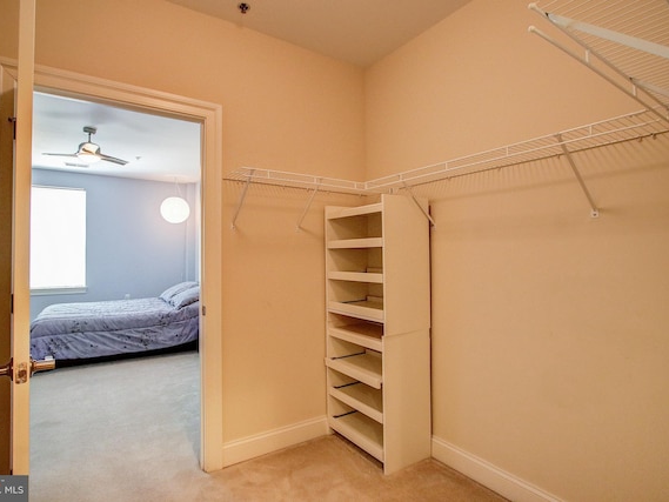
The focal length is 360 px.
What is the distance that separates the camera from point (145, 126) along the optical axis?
361cm

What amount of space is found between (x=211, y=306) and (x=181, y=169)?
4.28 meters

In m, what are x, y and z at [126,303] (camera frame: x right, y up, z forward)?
(-3.11, -0.79, 5.21)

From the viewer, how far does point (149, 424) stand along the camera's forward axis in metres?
2.69

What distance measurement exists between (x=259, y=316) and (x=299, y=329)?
1.01ft

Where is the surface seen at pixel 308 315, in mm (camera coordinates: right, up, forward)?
(-182, -446, 2447)

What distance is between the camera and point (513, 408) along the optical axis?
1842 millimetres

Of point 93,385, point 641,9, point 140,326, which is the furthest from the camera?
point 140,326

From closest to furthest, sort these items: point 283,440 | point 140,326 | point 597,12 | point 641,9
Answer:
point 641,9 < point 597,12 < point 283,440 < point 140,326

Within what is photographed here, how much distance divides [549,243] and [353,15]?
1685 millimetres

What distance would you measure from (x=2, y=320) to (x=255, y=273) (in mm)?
1223

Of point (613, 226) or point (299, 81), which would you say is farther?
point (299, 81)

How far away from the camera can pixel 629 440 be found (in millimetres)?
1472

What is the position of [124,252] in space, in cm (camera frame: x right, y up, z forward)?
(-362, -2, 599)

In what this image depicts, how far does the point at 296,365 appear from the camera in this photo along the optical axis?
2391 millimetres

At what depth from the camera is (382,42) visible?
2.40 metres

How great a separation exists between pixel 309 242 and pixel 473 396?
4.48ft

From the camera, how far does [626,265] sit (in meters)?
1.48

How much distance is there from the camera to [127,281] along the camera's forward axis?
6.02 metres

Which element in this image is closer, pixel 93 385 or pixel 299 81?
pixel 299 81

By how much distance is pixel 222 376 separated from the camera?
209cm

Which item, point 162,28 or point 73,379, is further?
point 73,379

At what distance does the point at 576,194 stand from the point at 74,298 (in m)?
6.66
